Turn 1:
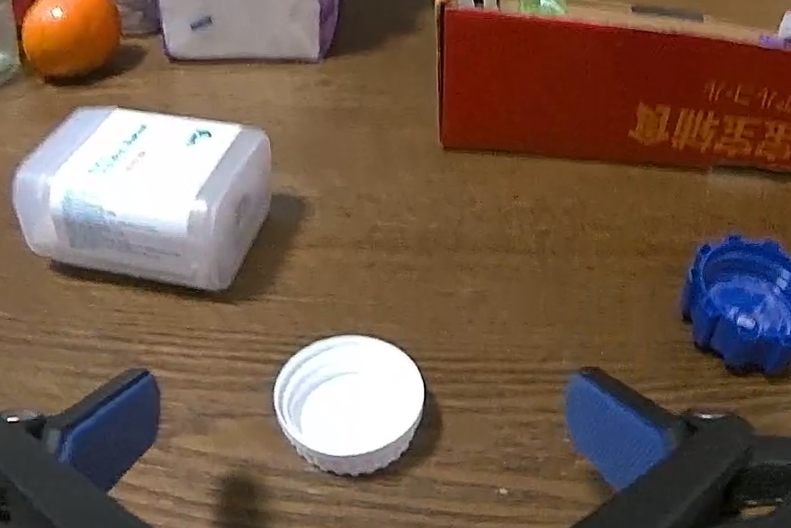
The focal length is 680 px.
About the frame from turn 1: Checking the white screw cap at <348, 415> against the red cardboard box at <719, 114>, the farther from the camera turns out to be the red cardboard box.
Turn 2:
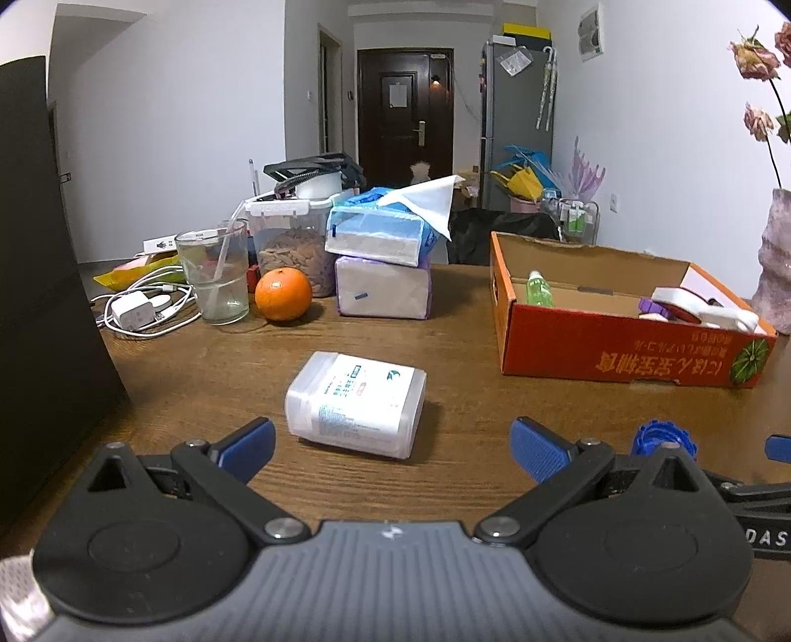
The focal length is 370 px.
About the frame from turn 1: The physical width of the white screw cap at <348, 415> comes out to 4.2 centimetres.
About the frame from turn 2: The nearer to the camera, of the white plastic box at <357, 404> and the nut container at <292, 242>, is the white plastic box.
